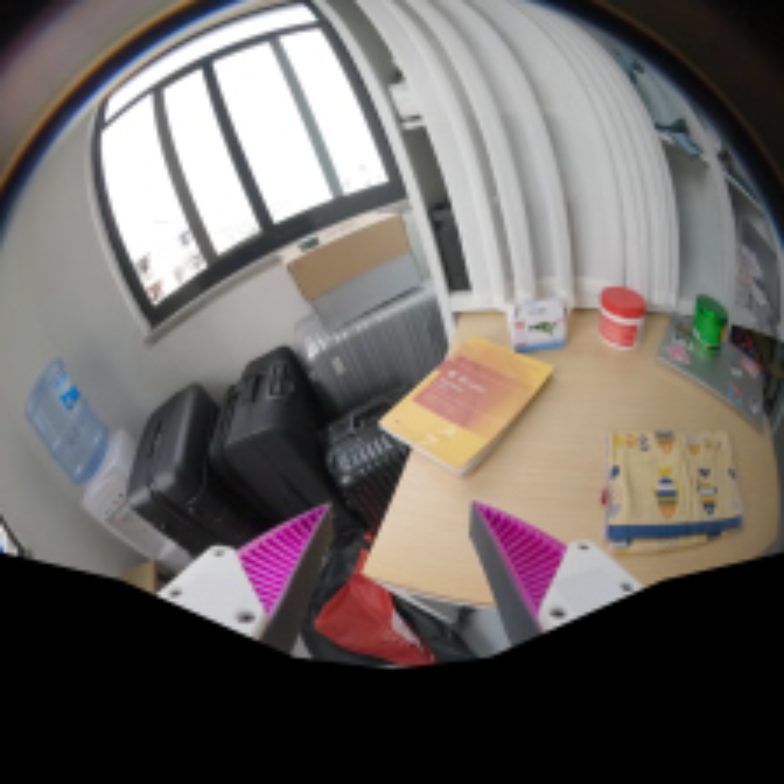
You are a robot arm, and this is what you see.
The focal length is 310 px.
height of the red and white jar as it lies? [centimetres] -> 8.9
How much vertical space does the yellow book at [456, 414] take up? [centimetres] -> 2.9
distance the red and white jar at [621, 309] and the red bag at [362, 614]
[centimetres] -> 104.5
